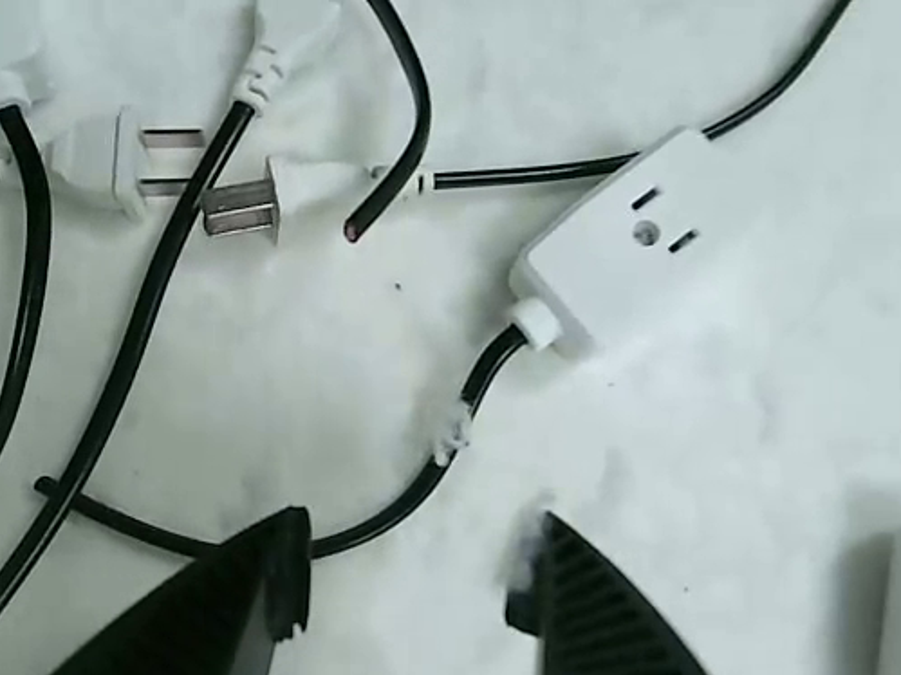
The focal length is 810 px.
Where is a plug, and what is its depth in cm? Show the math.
Pixel: (629, 251)
Endpoints: (533, 321), (735, 175)
Size in pixels = √((735 - 533)² + (321 - 175)²) = 249 px
Physical size ≈ 5.5 cm
Distance = focal length · physical size / size in pixels = 810 · 5.5 / 249 = 17.9 cm
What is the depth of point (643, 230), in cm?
17.6
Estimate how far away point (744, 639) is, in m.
0.175
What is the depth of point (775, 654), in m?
0.174
